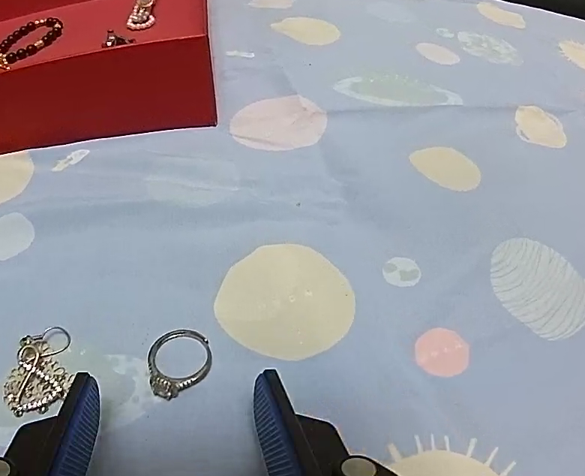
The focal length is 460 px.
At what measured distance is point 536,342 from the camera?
0.148 m

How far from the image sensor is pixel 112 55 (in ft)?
0.594

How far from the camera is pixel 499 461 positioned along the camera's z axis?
4.75 inches

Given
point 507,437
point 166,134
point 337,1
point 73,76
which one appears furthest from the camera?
point 337,1

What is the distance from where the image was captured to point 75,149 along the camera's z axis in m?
0.208

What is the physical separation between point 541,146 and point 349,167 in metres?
0.118

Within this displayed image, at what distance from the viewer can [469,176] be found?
20.3 centimetres

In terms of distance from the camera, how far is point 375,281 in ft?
0.534

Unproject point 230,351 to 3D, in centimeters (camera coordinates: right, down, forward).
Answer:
(-1.9, 3.6, 14.2)

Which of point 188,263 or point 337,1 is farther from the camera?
point 337,1

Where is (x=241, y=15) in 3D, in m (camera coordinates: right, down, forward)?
(-0.030, -0.165, 0.315)

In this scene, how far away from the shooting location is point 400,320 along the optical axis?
152 millimetres

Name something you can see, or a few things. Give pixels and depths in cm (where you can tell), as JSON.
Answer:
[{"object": "light blue planet-print cloth", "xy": [398, 224], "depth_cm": 18.1}, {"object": "silver pendant", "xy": [34, 381], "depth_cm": 12.9}, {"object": "silver ring", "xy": [177, 363]}]

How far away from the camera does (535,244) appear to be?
7.02 inches

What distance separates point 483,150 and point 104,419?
204mm

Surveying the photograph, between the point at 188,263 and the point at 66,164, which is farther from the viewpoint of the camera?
the point at 66,164

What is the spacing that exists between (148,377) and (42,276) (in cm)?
6.3

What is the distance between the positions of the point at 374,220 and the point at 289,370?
72mm
